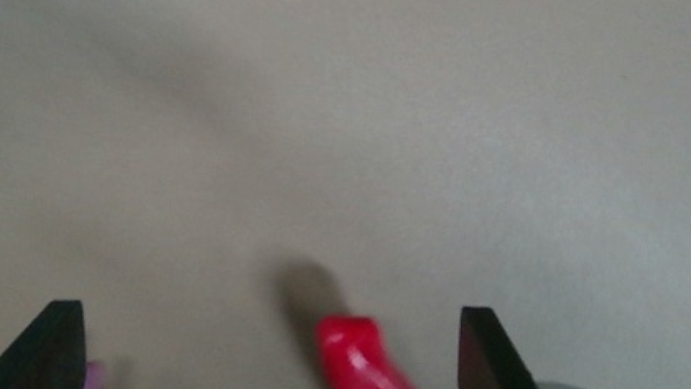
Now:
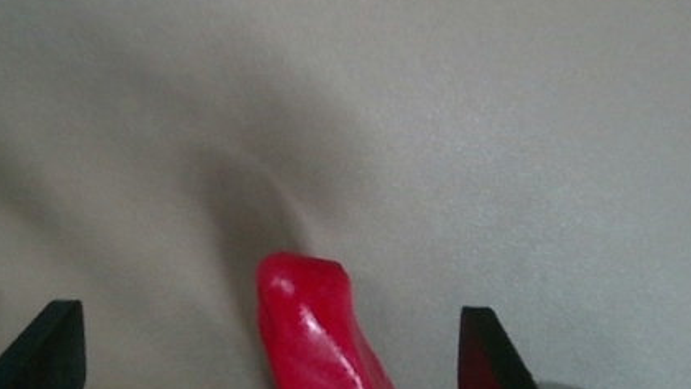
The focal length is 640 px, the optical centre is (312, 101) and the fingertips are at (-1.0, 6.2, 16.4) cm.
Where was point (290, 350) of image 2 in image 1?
[343, 379]
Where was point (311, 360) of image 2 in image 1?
[359, 384]
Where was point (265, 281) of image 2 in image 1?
[321, 335]
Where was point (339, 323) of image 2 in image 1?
[377, 357]
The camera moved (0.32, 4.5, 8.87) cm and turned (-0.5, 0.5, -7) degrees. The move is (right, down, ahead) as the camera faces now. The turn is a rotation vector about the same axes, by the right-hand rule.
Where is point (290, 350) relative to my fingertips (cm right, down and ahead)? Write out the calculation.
Same point in image 1: (343, 379)
Lens distortion: small, but the shift is too small to rely on once the turn is undone
Estimated depth ≈ 16.5 cm
Right of the camera = (x - centre x) · depth / focal length = (290 - 312) · 16.5 / 640 = -0.6 cm
Down from the camera = (y - centre y) · depth / focal length = (350 - 101) · 16.5 / 640 = 6.4 cm
Offset = (right, down, depth) - fingertips = (-0.6, 6.4, 16.5) - (-1.0, 6.2, 16.4) = (0.4, 0.2, 0.1) cm
If I closed now, would that point be between the fingertips? yes
